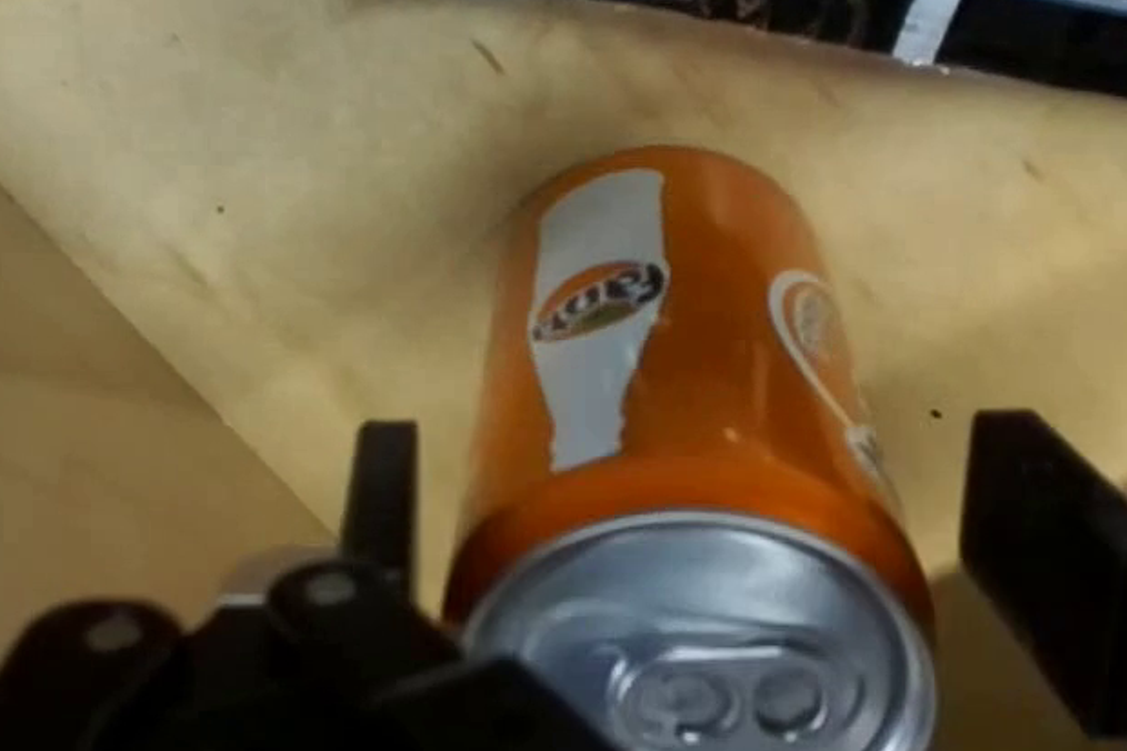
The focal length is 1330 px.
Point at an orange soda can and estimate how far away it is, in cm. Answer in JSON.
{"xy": [686, 570], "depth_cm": 13.6}
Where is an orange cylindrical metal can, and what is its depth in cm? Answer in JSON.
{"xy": [669, 393], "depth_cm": 14.8}
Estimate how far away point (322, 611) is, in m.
0.118
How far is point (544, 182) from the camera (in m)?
0.226
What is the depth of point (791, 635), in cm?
13.7
